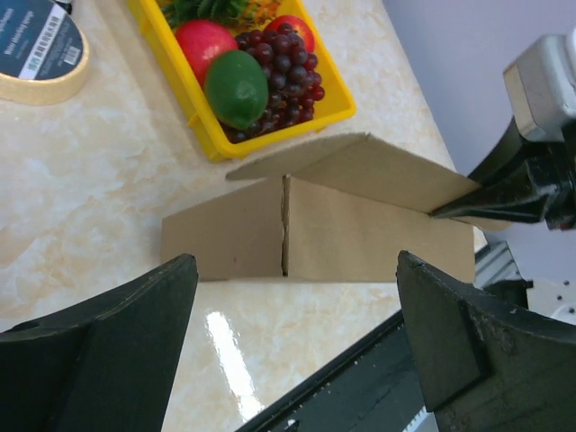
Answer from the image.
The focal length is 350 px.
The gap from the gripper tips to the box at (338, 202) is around 3.9 inches.
